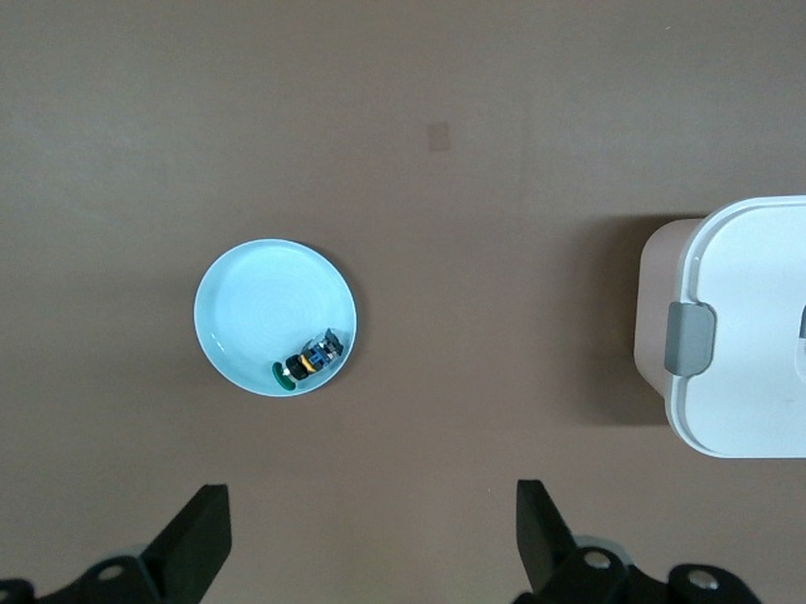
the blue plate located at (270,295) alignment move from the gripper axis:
left by 147 mm, up by 42 mm
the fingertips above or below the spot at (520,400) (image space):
below
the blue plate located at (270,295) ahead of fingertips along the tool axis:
400 mm
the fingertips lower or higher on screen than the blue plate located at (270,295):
lower
